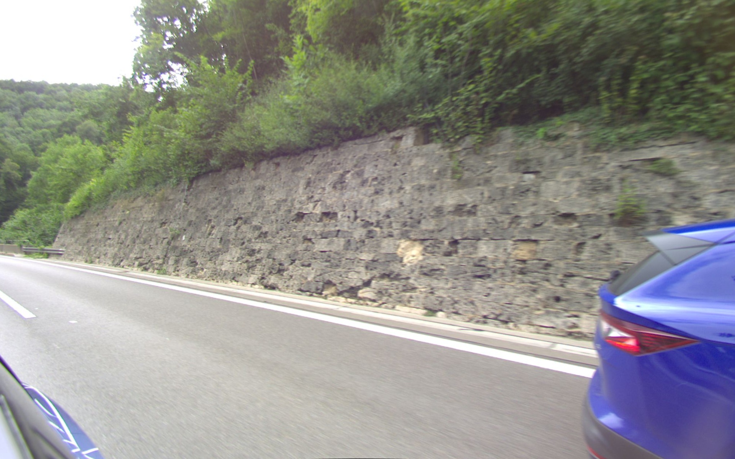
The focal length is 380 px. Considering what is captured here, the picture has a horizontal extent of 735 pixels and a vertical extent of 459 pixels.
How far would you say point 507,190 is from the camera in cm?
672

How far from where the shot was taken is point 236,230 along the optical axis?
12.3 meters

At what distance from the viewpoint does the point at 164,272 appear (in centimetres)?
1453

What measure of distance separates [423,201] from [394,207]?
740 millimetres

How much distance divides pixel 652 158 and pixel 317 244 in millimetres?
6742

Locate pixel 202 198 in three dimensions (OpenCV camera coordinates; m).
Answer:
(-6.23, -1.14, 14.93)

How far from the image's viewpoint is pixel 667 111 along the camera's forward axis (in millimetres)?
5478

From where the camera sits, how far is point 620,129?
19.2ft

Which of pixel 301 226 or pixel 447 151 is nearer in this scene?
pixel 447 151

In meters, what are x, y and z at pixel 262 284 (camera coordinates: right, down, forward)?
(-2.68, 1.49, 10.35)

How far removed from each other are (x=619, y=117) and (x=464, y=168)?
2547 mm

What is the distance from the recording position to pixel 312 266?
9.22 m

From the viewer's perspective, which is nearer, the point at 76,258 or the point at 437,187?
the point at 437,187

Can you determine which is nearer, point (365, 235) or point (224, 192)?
point (365, 235)

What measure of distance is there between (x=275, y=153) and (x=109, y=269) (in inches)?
452

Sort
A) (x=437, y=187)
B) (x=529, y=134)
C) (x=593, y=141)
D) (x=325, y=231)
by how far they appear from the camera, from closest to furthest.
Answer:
1. (x=593, y=141)
2. (x=529, y=134)
3. (x=437, y=187)
4. (x=325, y=231)

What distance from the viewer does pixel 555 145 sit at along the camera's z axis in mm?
6474

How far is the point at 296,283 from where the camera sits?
942cm

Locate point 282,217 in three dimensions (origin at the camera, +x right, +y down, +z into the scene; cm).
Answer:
(-227, -30, 1089)

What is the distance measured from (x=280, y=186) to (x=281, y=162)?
1.01 metres

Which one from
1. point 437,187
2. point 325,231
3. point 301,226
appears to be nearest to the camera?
point 437,187

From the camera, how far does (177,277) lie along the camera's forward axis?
44.7 ft

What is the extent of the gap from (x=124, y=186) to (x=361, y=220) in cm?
1896
